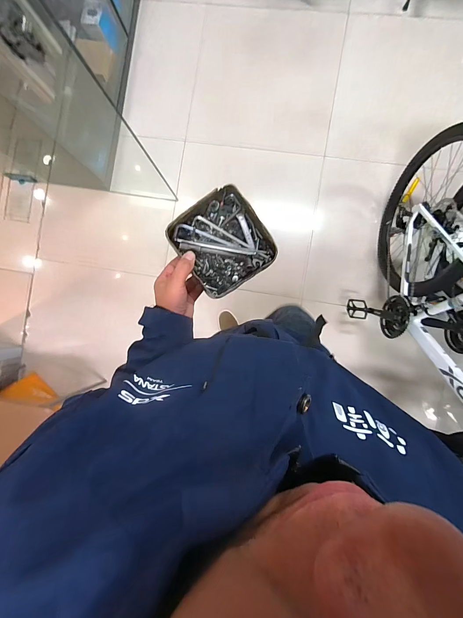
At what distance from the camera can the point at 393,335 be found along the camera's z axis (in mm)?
1159

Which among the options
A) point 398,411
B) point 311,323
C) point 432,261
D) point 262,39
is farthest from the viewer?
point 262,39

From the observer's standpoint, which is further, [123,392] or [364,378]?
[364,378]

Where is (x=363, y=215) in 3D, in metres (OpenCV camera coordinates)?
(0.690, -0.486, 1.457)

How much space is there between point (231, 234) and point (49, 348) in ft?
5.283

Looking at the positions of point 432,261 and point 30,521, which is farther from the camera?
point 432,261

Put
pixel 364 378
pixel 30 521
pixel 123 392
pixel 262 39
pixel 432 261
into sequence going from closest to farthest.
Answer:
pixel 30 521, pixel 123 392, pixel 432 261, pixel 364 378, pixel 262 39

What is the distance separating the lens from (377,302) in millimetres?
1443

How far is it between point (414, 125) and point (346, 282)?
0.841m

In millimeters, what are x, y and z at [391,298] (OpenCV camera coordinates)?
(684, -44, 1194)

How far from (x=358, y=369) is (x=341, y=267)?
1.752 ft

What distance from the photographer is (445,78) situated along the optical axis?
1.405 m

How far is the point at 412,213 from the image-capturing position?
1.115 m

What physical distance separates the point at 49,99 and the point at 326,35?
4.875 feet

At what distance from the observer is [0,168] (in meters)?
1.544

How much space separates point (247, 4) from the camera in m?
1.492

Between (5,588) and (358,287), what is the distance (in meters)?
1.556

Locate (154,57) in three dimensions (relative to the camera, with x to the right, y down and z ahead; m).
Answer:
(-0.414, -1.348, 1.502)

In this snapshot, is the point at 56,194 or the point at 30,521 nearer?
the point at 30,521

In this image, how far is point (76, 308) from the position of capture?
5.523 feet

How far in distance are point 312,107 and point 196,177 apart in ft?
2.351

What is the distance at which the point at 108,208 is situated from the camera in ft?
5.105

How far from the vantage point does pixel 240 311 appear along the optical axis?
1.540 meters
